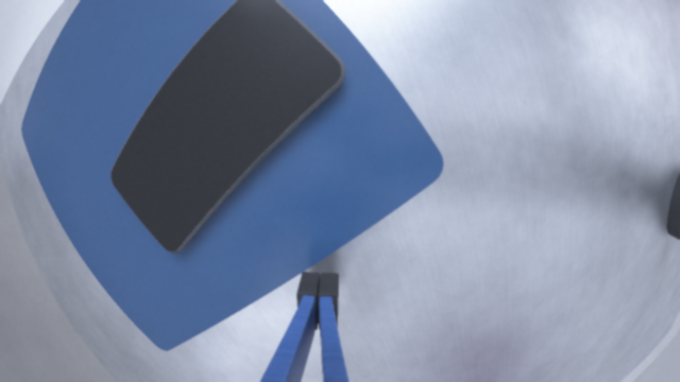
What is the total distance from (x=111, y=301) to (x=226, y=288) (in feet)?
0.48

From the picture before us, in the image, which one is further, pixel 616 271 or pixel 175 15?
pixel 616 271

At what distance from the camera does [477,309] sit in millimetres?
161

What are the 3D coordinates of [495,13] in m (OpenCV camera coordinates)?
(0.089, -0.102, 0.112)

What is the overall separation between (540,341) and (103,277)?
0.40 meters

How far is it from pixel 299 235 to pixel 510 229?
13.0cm

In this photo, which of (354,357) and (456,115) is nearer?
(456,115)

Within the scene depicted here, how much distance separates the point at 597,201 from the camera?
13.9 centimetres

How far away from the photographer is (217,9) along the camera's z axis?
114 millimetres

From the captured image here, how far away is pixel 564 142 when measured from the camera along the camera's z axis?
0.13 metres

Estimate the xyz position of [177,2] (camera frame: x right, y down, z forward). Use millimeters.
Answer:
(-97, -113, 112)

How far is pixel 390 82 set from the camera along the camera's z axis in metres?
0.12

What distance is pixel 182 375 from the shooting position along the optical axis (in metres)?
0.19

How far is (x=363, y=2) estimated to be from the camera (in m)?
0.11

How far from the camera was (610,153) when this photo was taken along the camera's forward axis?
0.13 m

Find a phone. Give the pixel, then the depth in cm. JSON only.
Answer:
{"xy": [222, 116], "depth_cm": 12.2}

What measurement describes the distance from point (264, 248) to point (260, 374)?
126mm

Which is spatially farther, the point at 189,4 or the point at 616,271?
the point at 616,271
